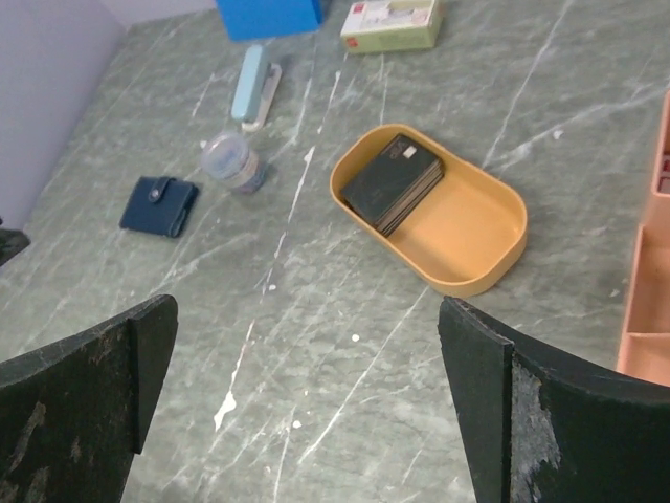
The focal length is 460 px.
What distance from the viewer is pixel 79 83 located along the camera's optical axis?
80.9 cm

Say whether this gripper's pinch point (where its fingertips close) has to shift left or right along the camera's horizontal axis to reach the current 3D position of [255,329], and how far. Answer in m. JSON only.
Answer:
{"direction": "left", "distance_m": 0.073}

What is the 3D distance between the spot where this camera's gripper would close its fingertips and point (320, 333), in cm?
29.8

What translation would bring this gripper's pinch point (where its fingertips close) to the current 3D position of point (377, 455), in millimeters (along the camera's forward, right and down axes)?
(228, 44, 151)

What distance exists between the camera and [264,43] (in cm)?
66.0

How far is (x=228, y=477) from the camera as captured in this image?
16.56 inches

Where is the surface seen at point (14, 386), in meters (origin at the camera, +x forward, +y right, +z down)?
(0.074, -0.054, 0.023)

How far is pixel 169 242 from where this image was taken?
0.57 m

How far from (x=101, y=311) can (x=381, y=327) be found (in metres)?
0.38

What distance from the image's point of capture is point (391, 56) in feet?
1.80

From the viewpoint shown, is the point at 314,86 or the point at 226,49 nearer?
the point at 314,86

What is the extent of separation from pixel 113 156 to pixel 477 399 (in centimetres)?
72.6

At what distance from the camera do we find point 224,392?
458 millimetres

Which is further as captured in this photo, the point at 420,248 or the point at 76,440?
the point at 420,248

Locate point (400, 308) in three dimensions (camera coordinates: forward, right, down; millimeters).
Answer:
(419, 60, 52)

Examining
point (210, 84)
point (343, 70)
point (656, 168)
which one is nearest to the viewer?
point (656, 168)

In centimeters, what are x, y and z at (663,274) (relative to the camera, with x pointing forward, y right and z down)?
(32.2, 23.1, 1.6)

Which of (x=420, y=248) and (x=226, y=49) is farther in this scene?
(x=226, y=49)

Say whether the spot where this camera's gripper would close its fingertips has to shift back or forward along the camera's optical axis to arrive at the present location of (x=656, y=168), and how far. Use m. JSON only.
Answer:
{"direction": "forward", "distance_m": 0.146}

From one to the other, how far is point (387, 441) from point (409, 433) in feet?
0.07

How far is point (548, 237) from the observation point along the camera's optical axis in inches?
15.44

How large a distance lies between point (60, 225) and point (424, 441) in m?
0.62

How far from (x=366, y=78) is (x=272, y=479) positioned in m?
0.45

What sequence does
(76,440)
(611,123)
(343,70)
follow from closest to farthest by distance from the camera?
(76,440) < (611,123) < (343,70)

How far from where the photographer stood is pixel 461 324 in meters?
0.13

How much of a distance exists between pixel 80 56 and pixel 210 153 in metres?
0.49

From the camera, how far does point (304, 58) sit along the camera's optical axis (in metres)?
0.61
